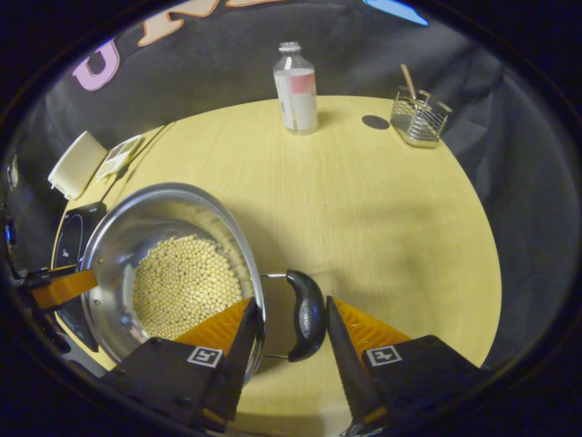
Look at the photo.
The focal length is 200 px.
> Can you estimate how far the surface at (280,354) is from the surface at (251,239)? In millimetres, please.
160
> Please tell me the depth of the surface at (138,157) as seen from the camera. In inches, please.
14.5
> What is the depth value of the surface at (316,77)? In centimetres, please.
34.6
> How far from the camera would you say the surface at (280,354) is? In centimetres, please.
16.2
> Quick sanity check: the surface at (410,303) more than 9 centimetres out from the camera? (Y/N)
Y.
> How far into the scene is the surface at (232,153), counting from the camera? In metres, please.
0.314
